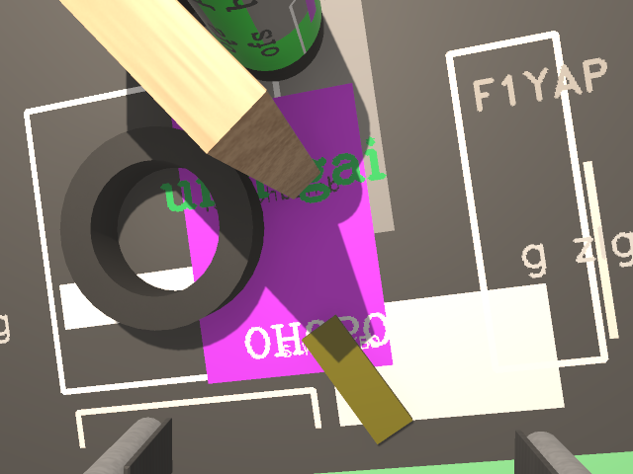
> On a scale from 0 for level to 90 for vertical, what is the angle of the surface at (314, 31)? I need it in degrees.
Roughly 90°
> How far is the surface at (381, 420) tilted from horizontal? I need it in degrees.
Roughly 0°
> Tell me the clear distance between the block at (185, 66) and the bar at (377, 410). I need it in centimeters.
Roughly 7 cm
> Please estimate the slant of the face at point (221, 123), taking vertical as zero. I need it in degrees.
Roughly 90°
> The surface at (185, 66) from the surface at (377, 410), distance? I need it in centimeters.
Roughly 20 cm
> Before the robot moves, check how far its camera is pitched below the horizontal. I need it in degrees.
Roughly 83°
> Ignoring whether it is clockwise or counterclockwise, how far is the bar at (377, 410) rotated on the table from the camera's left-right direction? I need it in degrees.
Roughly 53°
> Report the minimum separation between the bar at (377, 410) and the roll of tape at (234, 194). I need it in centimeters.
Roughly 5 cm
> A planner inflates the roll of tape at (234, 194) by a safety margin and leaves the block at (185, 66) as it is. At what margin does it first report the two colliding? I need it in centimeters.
Roughly 1 cm
